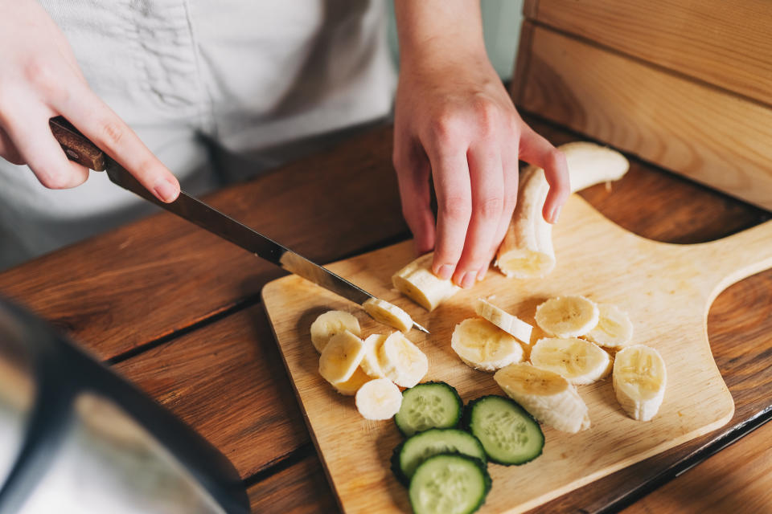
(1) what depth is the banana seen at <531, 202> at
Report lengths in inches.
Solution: 17.9 in
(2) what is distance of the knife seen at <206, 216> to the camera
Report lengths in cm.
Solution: 39.3 cm
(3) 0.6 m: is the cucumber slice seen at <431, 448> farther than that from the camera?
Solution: Nope
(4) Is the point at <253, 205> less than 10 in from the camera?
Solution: Nope
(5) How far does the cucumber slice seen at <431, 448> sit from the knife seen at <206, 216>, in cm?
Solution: 17.3 cm
